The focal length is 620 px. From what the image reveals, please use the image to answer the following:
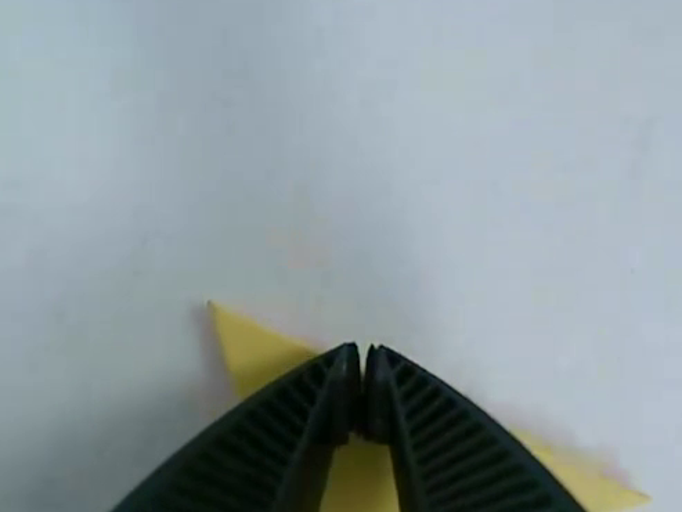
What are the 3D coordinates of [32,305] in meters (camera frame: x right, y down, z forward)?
(-0.070, 0.011, 0.147)

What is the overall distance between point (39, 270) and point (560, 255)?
4.96 inches

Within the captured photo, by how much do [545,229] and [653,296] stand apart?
0.112 feet

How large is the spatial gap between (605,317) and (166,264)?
110mm

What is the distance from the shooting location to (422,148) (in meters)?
0.157

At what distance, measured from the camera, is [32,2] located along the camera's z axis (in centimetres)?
15.6

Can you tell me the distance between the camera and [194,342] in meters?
0.147

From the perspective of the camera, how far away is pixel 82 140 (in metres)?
0.152

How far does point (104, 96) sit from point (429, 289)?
9.0 cm

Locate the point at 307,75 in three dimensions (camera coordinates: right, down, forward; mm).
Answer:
(-8, -44, 156)

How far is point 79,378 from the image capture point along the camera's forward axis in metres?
0.146

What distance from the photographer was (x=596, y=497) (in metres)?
0.153

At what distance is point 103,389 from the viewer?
0.478ft

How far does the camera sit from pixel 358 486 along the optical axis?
14.4cm

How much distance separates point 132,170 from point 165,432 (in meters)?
0.061

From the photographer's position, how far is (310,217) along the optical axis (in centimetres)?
15.2

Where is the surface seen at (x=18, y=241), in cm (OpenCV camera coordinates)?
(-7.3, -0.3, 14.9)

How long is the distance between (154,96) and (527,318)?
0.107 metres
